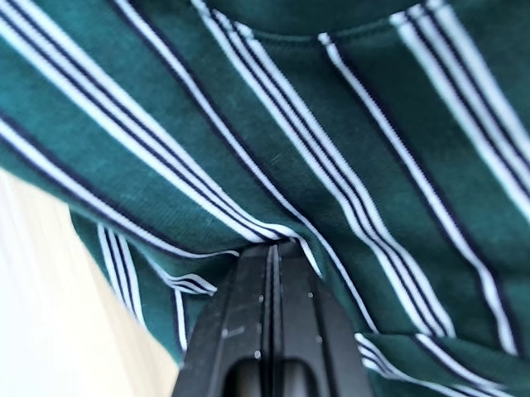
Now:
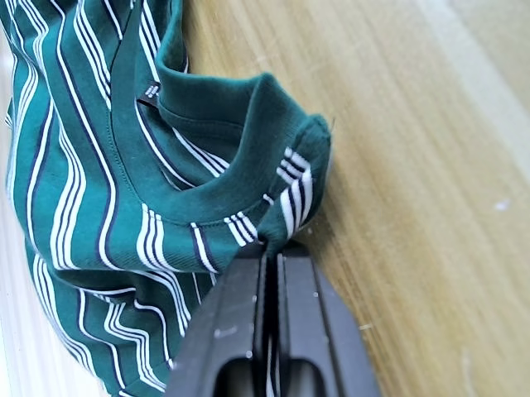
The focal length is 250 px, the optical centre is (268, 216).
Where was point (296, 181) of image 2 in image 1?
moved
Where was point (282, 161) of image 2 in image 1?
moved
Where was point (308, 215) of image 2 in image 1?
moved
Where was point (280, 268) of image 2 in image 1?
on the gripper
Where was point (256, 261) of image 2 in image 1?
on the gripper
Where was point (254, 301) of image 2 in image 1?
on the gripper
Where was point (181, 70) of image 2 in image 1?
out of view
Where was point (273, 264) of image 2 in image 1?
on the gripper
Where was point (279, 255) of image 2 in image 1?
on the gripper
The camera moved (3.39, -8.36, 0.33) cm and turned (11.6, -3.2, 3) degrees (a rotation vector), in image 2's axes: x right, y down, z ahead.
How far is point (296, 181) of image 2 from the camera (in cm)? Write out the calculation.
Match in image 1: it moved, so can't triangulate
Estimated depth ≈ 8.3 cm
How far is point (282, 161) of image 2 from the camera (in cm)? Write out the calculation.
Match in image 1: it moved, so can't triangulate
Estimated depth ≈ 8.9 cm
